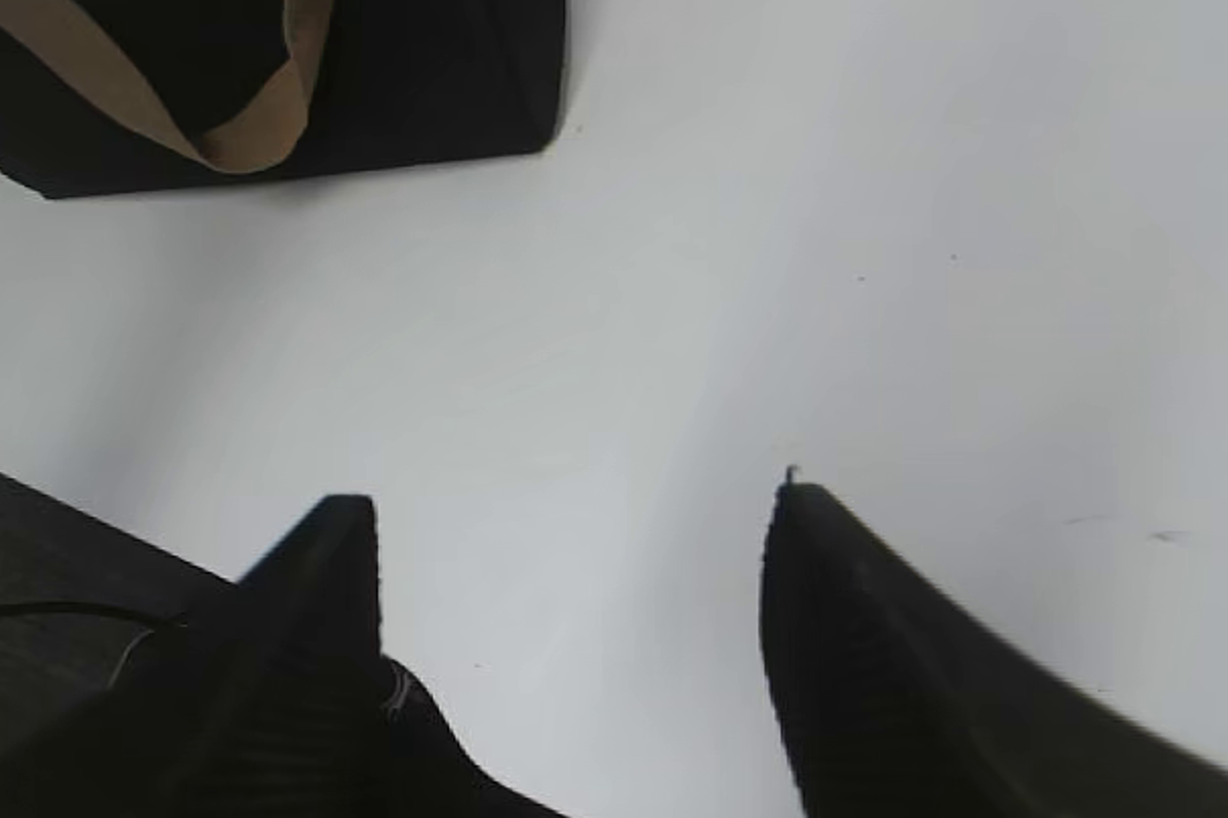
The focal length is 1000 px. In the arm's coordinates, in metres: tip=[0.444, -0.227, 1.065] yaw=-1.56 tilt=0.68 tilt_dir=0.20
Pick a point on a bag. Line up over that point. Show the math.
Bag: pixel (127, 51)
Where the gripper would land: (665, 591)
Offset right in the picture ≈ -0.194 m
Offset up in the picture ≈ 0.201 m
Picture right, in the arm's axes = (cos(yaw), sin(yaw)) = (cos(-1.56), sin(-1.56)) = (0.011, -1.000)
Picture up, in the arm's axes = (-sin(yaw), cos(yaw)) = (1.000, 0.011)
Move = offset right · picture right + offset up · picture up = -0.194 · (0.011, -1.000) + 0.201 · (1.000, 0.011) = (0.199, 0.196) m
Target = tip + move = (0.444, -0.227) + (0.199, 0.196) = (0.643, -0.031) m
Length of the move = √(0.199² + 0.196²) = 0.279 m
Lined up before the move (within 0.02 m)? 0.279 ≥ 0.02, so no
